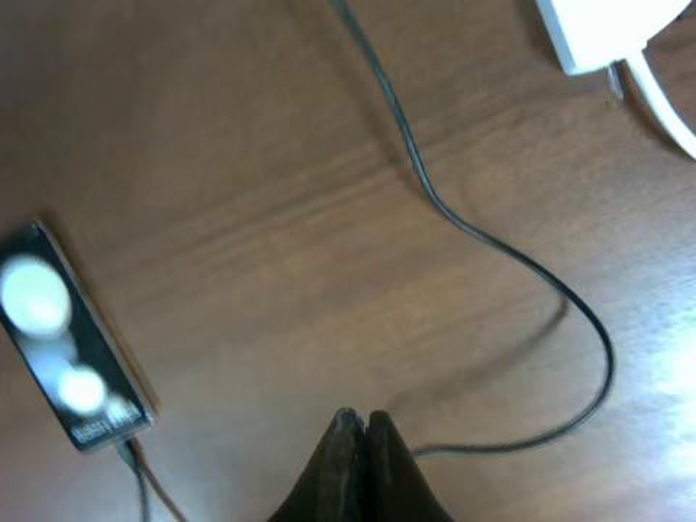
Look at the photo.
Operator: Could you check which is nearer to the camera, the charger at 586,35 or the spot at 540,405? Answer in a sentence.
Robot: The charger at 586,35 is the nearer one.
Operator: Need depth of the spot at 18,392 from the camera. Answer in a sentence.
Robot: I'd estimate 36.5 cm.
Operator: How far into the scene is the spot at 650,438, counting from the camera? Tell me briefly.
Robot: Somewhere near 28.4 cm.
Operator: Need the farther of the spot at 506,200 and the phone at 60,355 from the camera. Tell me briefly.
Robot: the phone at 60,355
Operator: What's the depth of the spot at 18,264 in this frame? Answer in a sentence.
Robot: The camera is 34.0 cm from the spot at 18,264.
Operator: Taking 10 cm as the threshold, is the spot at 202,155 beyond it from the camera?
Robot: yes
